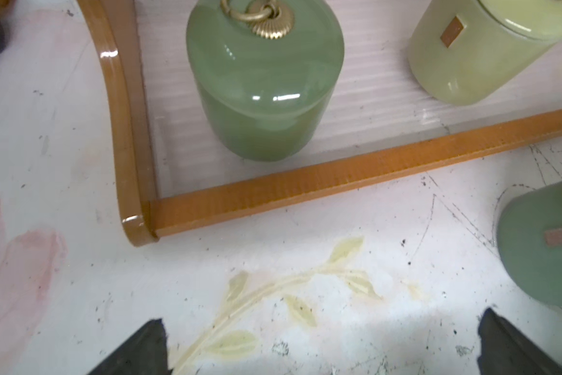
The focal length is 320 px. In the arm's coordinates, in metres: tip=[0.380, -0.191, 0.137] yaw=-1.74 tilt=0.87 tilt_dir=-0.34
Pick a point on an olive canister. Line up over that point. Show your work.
Olive canister: at (506, 6)
Spot straight below the gripper: (288, 315)
Offset right in the picture ≈ 0.105 m
Offset up in the picture ≈ 0.148 m
Picture right, in the arm's axes = (cos(yaw), sin(yaw)) = (cos(-1.74), sin(-1.74)) = (-0.168, -0.986)
Picture up, in the arm's axes = (-sin(yaw), cos(yaw)) = (0.986, -0.168)
Move = offset right × picture right + offset up × picture up = 0.105 × (-0.168, -0.986) + 0.148 × (0.986, -0.168) = (0.128, -0.128) m
New position = tip + move = (0.380, -0.191) + (0.128, -0.128) = (0.508, -0.319) m
Distance to move = √(0.128² + (-0.128)²) = 0.181 m
Lined up already (within 0.02 m)? 0.181 ≥ 0.02, so no
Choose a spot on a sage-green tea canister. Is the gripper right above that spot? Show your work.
Sage-green tea canister: at (266, 43)
Spot straight below the gripper: (288, 315)
Offset right in the picture ≈ -0.023 m
Offset up in the picture ≈ 0.108 m
Picture right, in the arm's axes = (cos(yaw), sin(yaw)) = (cos(-1.74), sin(-1.74)) = (-0.168, -0.986)
Picture up, in the arm's axes = (-sin(yaw), cos(yaw)) = (0.986, -0.168)
Move = offset right × picture right + offset up × picture up = -0.023 × (-0.168, -0.986) + 0.108 × (0.986, -0.168) = (0.110, 0.005) m
New position = tip + move = (0.380, -0.191) + (0.110, 0.005) = (0.490, -0.186) m
Distance to move = √(0.110² + 0.005²) = 0.110 m
Lined up (within 0.02 m)? 0.110 ≥ 0.02, so no
